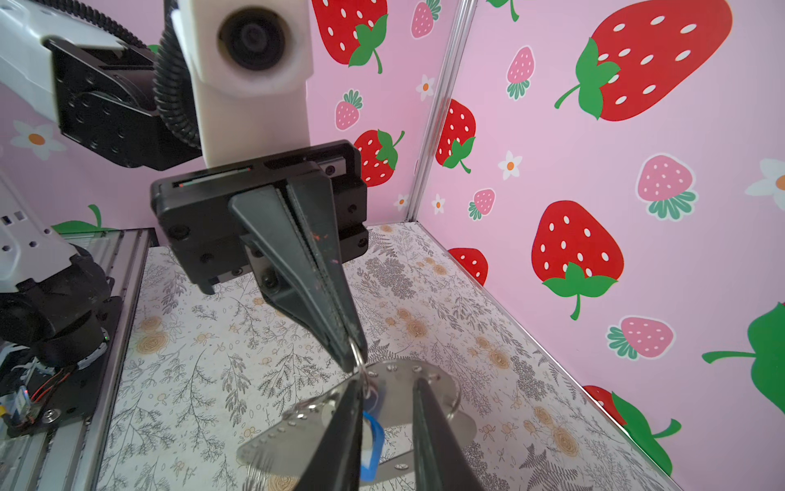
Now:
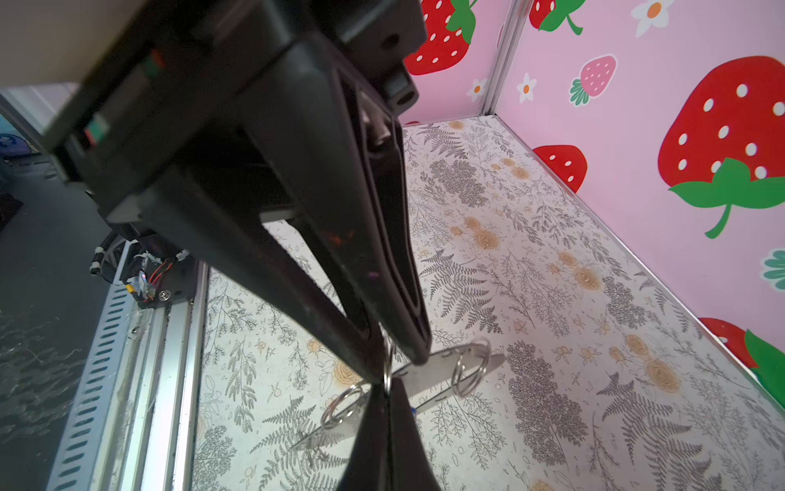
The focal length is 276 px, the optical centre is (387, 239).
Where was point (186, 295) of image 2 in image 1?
[82, 413]
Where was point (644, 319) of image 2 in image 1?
[545, 391]
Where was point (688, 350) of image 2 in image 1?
[579, 415]
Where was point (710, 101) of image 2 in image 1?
[552, 224]
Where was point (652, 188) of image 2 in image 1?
[532, 282]
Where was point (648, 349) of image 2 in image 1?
[552, 418]
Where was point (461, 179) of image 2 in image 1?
[392, 275]
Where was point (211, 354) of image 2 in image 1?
[108, 488]
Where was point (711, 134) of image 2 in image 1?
[557, 246]
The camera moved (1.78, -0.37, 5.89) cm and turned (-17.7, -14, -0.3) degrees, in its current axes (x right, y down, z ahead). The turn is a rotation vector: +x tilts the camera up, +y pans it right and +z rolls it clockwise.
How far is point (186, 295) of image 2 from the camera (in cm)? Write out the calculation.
Match in image 1: (82, 413)
Lens distortion: small, but non-square pixels can throw off triangulation
Depth ≈ 40.6 cm
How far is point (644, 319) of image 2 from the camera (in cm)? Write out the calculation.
Match in image 1: (545, 391)
Lens distortion: small, but non-square pixels can throw off triangulation
Depth ≈ 42.5 cm
